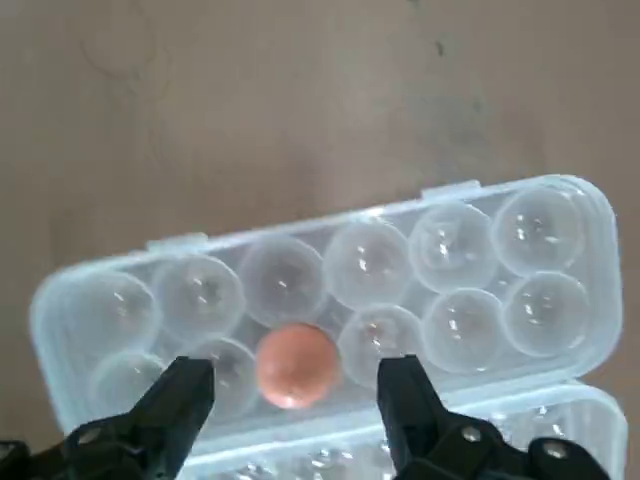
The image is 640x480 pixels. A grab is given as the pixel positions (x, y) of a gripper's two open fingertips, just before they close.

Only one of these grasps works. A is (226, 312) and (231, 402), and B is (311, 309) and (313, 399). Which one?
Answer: B

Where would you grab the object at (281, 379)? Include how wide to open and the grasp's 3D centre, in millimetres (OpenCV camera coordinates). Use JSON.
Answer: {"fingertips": [[220, 363], [373, 351]], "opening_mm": 84, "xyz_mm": [-14, 62, 213]}

